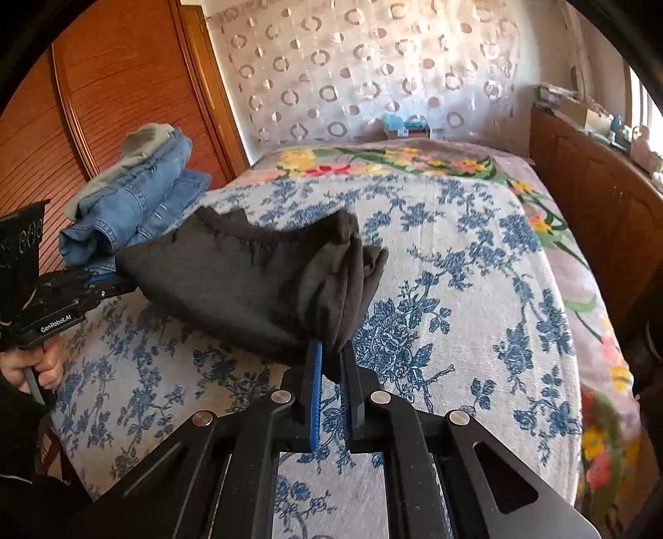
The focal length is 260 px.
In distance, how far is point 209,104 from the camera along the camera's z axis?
0.993 meters

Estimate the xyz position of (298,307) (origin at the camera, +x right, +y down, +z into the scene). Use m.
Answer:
(-0.017, 0.012, 0.146)

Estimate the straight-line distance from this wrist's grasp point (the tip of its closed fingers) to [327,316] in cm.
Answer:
2.1

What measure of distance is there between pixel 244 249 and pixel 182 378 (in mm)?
116

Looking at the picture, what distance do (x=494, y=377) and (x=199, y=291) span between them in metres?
0.198

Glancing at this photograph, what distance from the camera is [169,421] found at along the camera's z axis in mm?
149

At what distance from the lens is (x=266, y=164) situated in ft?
4.000

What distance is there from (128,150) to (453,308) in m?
0.527

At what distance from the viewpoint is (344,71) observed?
1.400 metres

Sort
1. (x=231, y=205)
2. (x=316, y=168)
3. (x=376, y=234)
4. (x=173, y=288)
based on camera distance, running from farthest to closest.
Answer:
(x=316, y=168), (x=231, y=205), (x=376, y=234), (x=173, y=288)

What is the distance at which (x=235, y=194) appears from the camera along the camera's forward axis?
0.392m

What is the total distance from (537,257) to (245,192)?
0.404 meters

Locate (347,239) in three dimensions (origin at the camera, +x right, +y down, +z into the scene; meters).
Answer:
(0.013, -0.033, 0.184)

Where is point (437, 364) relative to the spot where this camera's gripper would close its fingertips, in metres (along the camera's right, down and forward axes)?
(0.065, 0.011, 0.015)

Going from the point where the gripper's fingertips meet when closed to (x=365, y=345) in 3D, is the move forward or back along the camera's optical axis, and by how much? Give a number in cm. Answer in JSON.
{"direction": "forward", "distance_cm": 3.5}

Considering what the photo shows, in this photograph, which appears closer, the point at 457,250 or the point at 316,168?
the point at 457,250

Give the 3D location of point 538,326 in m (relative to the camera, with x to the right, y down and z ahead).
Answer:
(0.150, 0.029, 0.141)

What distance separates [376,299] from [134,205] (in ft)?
1.078

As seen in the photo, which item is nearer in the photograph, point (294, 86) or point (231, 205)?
point (231, 205)

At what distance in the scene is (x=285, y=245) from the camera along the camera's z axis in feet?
0.633

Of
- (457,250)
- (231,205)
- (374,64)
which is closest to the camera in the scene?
(457,250)

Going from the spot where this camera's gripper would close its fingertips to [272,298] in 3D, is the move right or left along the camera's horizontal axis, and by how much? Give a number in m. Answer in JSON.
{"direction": "left", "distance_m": 0.036}

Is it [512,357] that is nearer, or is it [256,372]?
[512,357]

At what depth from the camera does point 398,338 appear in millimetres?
163

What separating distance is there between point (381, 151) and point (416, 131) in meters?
0.669

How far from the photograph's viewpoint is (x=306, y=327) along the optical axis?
0.138m

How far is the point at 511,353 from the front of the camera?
135 mm
